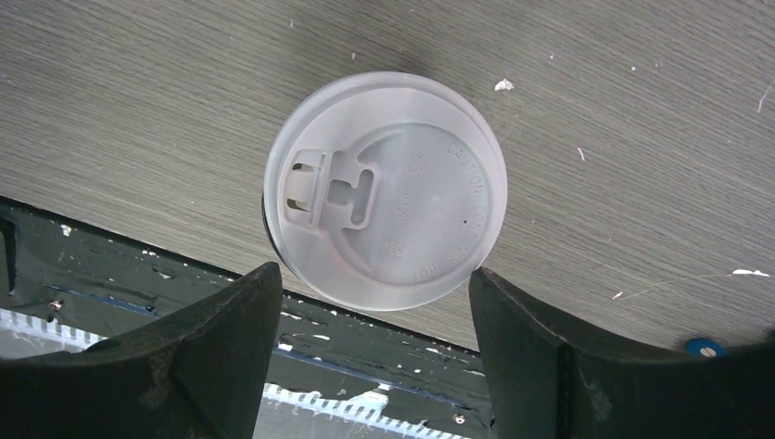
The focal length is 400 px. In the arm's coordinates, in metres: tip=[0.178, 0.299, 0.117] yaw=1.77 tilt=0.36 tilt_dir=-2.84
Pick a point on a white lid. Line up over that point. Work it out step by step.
White lid: at (386, 189)
Spot straight below the gripper: (374, 272)
Offset right in the picture ≈ 0.004 m
Offset up in the picture ≈ 0.035 m
Picture right, in the arm's axes = (cos(yaw), sin(yaw)) = (cos(1.77), sin(1.77)) = (-0.198, 0.980)
Picture up, in the arm's axes = (-sin(yaw), cos(yaw)) = (-0.980, -0.198)
Move = offset right * picture right + offset up * picture up = 0.004 * (-0.198, 0.980) + 0.035 * (-0.980, -0.198) = (-0.035, -0.003) m
New position = tip + move = (0.178, 0.299) + (-0.035, -0.003) = (0.143, 0.296) m
Length of the move = sqrt((-0.035)^2 + (-0.003)^2) = 0.035 m
Lined up to begin with (within 0.02 m)? 0.035 >= 0.02, so no
